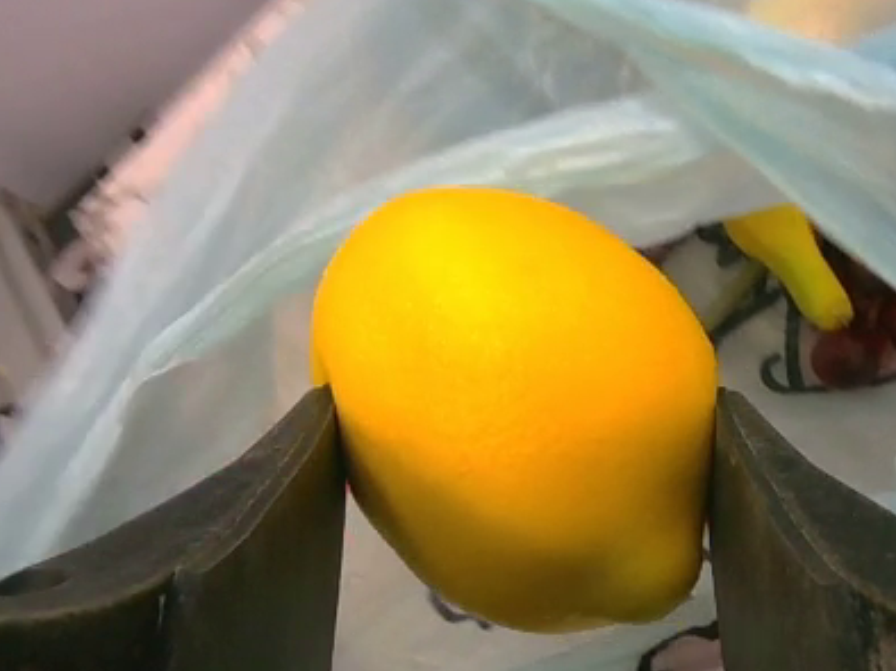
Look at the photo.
### The yellow citrus width, in inches?
2.2 inches or so.

